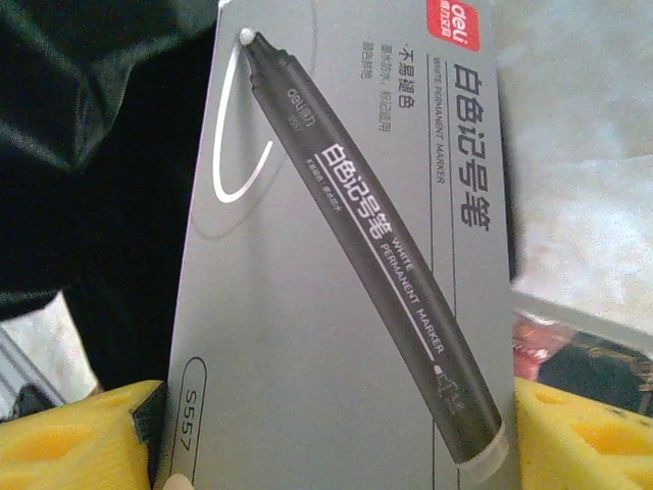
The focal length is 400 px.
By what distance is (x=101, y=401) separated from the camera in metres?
0.080

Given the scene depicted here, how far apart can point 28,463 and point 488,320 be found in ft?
0.274

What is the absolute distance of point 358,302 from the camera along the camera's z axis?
0.250ft

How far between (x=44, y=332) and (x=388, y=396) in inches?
21.30

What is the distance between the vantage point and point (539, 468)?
0.243 feet

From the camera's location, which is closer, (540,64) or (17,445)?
(17,445)

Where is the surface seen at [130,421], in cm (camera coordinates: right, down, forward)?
(-3.9, 3.4, 7.9)

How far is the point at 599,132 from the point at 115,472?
30.6 cm

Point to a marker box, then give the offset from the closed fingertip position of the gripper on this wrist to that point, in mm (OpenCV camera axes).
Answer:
(337,255), offset (1, -34, -16)

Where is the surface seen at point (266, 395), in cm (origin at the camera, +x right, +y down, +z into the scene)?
(-1.1, 2.7, 7.5)

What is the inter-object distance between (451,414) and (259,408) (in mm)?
36

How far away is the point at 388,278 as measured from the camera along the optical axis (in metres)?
0.077

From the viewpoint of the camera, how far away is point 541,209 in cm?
26.6

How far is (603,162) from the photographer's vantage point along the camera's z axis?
25.4cm

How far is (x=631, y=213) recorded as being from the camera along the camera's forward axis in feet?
0.804

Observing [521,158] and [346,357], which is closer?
[346,357]

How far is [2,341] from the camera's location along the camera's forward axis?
0.512 meters
